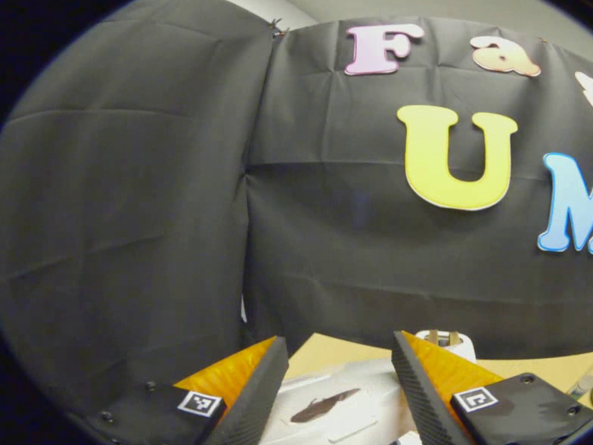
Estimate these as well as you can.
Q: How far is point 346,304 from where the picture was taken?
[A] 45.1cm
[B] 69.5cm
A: [B] 69.5cm
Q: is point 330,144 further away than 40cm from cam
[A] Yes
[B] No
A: [A] Yes
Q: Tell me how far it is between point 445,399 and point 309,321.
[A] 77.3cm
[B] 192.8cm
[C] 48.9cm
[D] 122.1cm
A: [A] 77.3cm
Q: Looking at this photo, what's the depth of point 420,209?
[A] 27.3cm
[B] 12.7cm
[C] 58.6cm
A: [C] 58.6cm
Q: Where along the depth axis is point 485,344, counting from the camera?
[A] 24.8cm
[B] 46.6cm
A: [B] 46.6cm
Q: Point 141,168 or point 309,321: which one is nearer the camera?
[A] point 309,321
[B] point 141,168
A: [B] point 141,168
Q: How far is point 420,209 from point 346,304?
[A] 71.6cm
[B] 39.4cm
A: [B] 39.4cm
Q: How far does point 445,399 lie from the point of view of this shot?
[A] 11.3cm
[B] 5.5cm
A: [B] 5.5cm
